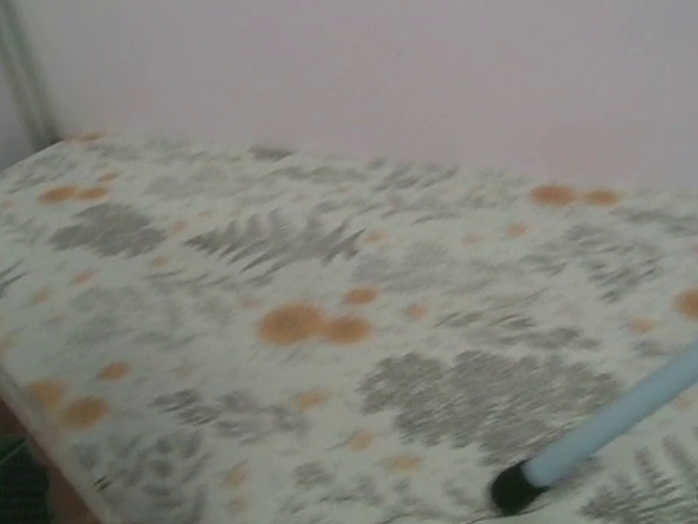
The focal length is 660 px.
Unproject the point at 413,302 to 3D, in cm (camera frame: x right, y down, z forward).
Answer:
(4.6, 2.9, 46.8)

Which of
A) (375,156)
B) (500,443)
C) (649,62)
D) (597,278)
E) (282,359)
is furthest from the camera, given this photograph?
(375,156)

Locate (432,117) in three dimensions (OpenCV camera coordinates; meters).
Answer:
(0.079, -0.137, 0.623)

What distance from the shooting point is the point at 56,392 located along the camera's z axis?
0.432 meters

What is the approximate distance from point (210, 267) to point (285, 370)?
5.92 inches

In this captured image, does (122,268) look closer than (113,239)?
Yes

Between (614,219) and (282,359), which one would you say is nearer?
(282,359)

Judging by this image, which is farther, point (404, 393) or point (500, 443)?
point (404, 393)

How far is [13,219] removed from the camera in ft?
2.144

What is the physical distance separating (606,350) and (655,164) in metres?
0.228

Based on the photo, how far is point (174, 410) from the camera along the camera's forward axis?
1.329 feet

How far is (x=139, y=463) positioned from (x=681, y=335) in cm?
33.3

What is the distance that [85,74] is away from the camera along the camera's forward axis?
0.796 m

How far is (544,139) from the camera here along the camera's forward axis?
1.918 ft

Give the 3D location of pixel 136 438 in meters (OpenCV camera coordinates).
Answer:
(-0.123, 0.102, 0.390)

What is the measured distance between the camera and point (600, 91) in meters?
0.541

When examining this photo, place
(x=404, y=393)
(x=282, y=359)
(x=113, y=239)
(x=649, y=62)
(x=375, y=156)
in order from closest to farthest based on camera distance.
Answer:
(x=404, y=393), (x=282, y=359), (x=649, y=62), (x=113, y=239), (x=375, y=156)

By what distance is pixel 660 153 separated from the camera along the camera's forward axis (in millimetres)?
546

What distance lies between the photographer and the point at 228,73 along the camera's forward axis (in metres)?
0.700

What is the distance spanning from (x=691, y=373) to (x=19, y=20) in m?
0.821

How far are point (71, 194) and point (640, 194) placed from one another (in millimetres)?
550

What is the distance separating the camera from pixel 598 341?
1.349ft

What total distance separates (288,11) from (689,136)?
377 millimetres
